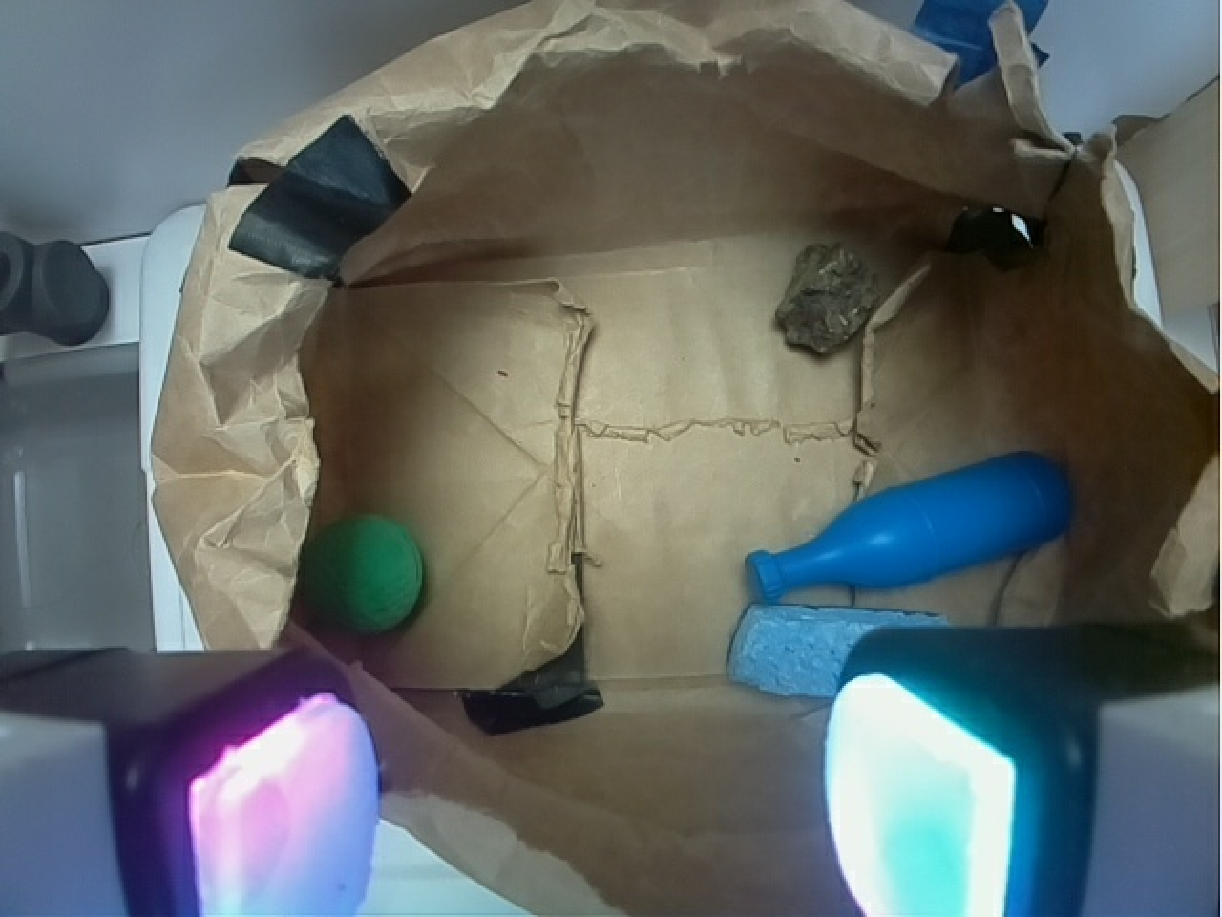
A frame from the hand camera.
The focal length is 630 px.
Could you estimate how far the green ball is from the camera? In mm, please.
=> 201
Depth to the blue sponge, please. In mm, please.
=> 205
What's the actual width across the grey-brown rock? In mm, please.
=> 30
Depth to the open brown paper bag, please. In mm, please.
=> 202
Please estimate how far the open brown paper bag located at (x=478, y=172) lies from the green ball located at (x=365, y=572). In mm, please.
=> 134
